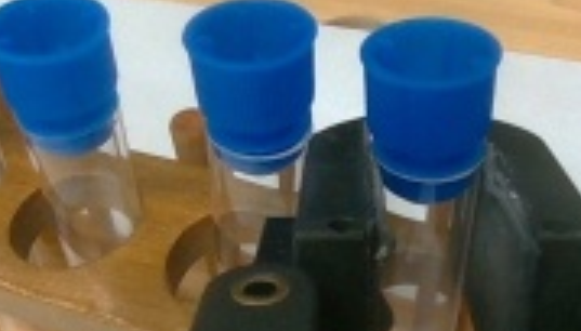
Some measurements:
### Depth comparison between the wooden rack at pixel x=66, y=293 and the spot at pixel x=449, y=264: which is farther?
wooden rack at pixel x=66, y=293

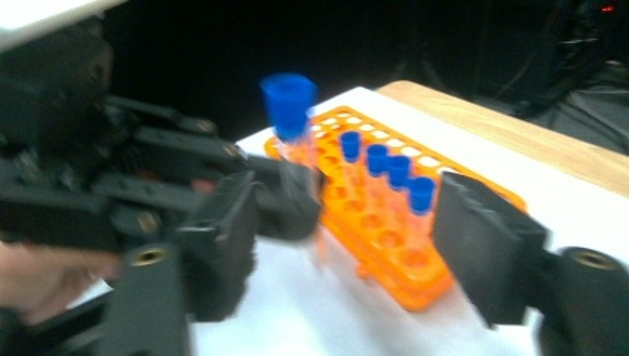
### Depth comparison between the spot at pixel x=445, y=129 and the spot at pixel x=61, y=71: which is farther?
spot at pixel x=445, y=129

